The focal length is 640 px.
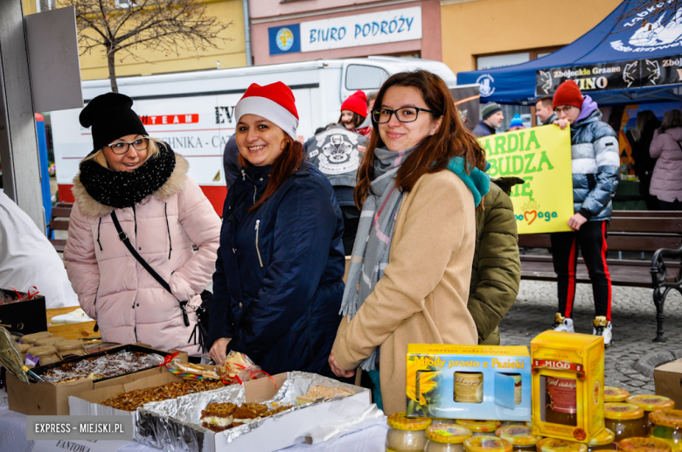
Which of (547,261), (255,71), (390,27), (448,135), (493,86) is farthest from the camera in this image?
(390,27)

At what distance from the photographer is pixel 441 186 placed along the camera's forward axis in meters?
2.09

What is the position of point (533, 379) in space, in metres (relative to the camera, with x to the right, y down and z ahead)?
(0.44, 0.35, 1.46)

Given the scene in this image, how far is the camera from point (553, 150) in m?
5.75

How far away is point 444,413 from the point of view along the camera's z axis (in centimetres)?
160

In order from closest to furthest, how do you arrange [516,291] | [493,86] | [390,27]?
[516,291] → [493,86] → [390,27]

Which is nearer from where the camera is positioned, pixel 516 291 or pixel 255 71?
pixel 516 291

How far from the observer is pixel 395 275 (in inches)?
82.0

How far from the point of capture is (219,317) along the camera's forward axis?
8.82ft

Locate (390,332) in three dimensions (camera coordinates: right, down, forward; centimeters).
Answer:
(17, 36, 217)

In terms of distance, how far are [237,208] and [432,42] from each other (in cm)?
1397

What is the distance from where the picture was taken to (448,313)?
84.7 inches

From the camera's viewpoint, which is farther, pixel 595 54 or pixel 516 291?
pixel 595 54

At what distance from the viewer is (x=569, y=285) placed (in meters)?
5.59

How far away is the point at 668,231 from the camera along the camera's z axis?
6.46 meters

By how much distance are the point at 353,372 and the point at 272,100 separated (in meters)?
1.14

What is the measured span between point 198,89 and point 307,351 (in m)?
10.7

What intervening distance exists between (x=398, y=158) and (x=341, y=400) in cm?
89

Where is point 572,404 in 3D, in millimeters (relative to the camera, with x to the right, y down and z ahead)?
(514, 396, 1417)

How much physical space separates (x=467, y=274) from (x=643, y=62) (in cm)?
651

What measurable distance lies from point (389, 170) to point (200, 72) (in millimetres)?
10759

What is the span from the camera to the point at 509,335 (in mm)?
6105

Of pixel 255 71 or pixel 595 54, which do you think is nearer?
pixel 595 54
